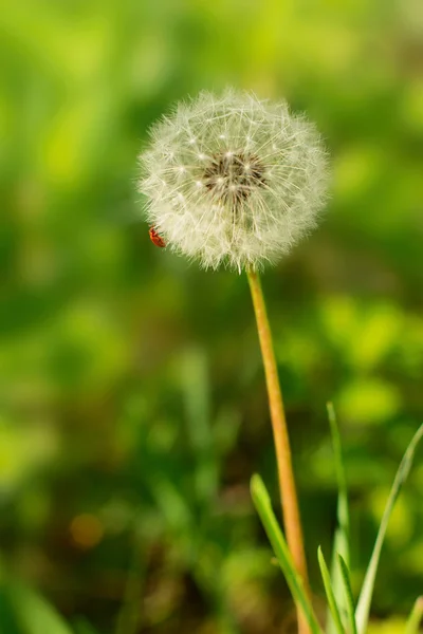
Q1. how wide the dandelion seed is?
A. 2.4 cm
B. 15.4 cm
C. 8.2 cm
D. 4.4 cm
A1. D.

